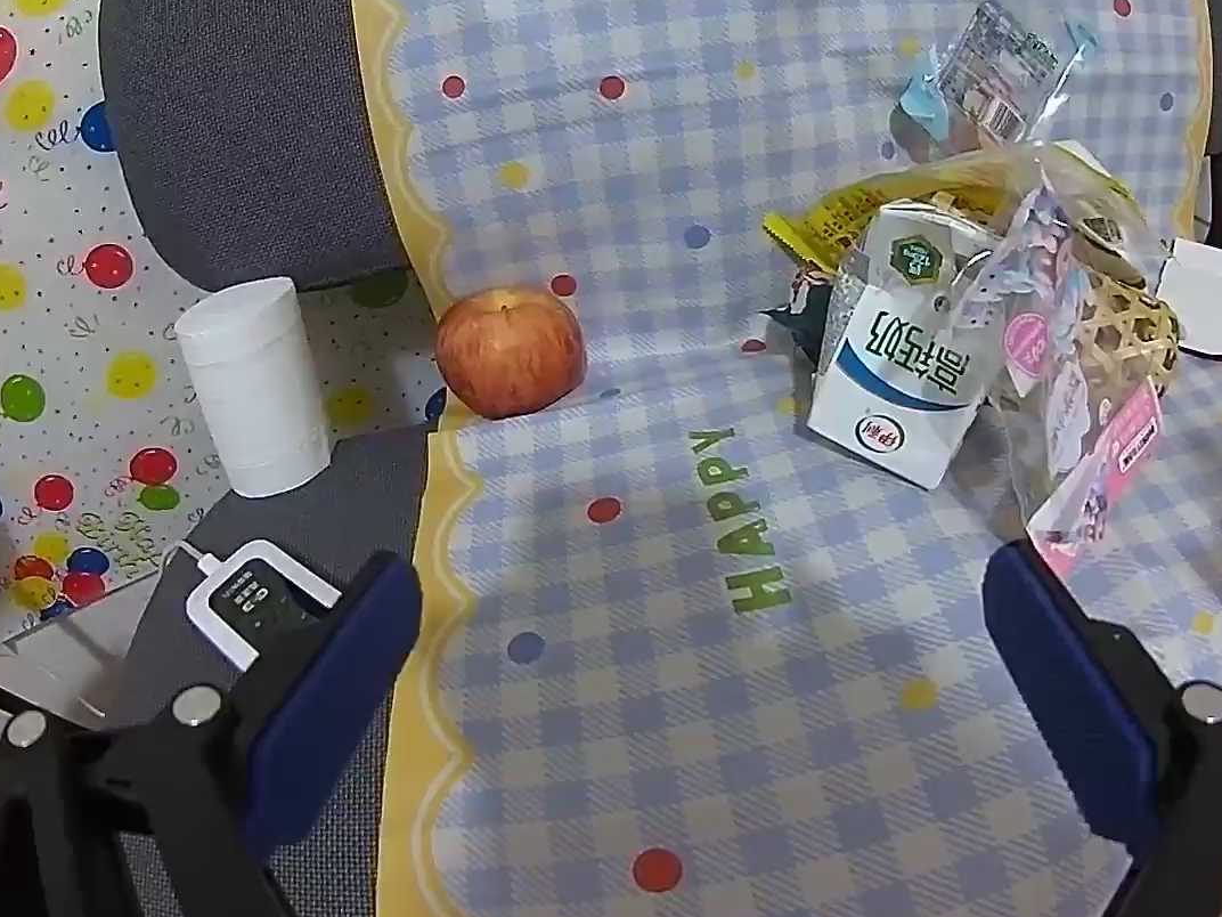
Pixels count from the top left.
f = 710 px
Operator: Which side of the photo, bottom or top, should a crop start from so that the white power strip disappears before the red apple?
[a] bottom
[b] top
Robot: a
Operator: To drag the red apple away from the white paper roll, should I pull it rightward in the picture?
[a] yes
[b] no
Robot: a
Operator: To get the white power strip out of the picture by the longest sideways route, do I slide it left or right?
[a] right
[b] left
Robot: a
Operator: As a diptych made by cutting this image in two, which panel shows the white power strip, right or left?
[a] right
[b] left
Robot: b
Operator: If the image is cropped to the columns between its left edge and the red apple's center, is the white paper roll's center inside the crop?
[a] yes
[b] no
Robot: a
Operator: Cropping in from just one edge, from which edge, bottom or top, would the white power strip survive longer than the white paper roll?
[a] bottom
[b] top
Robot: b
